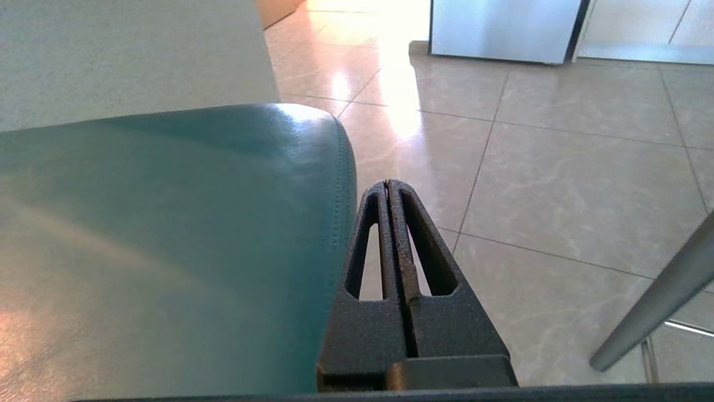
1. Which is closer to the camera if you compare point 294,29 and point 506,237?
Point 506,237.
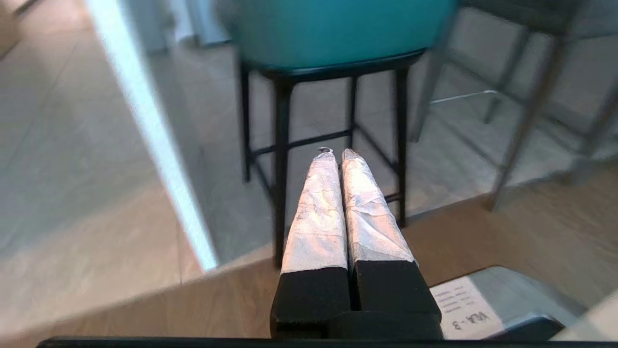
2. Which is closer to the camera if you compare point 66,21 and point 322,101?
Point 322,101.
